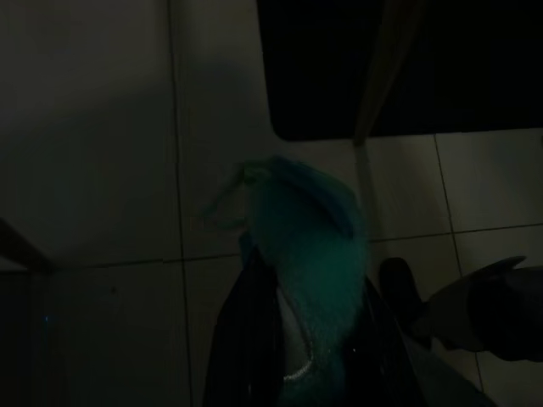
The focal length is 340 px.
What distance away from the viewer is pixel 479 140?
2.599ft

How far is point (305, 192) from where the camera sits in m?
0.080

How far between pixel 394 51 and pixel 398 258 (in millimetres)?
411

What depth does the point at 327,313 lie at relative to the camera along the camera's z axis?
0.239 feet

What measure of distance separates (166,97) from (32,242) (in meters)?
0.377

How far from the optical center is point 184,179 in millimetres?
677

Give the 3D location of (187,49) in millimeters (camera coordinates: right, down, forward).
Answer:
(-181, -337, 731)

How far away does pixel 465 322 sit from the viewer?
0.407 metres

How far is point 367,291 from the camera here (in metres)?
0.077

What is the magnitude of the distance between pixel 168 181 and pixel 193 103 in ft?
0.581

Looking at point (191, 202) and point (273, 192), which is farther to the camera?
point (191, 202)

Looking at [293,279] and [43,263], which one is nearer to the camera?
[293,279]

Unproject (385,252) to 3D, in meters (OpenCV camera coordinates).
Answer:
(0.238, 0.099, 0.703)

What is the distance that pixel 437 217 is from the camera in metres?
0.735

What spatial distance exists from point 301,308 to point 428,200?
2.457 ft

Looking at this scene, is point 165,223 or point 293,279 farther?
point 165,223

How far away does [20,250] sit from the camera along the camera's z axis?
1.625ft

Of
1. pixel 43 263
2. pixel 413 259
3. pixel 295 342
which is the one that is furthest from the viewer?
pixel 413 259

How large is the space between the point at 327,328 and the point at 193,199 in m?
0.622

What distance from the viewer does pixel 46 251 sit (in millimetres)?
613

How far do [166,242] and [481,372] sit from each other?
68.5 cm

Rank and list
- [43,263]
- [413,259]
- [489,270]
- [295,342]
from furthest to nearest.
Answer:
[413,259] > [43,263] > [489,270] > [295,342]

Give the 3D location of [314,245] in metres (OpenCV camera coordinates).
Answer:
(0.010, 0.009, 0.075)
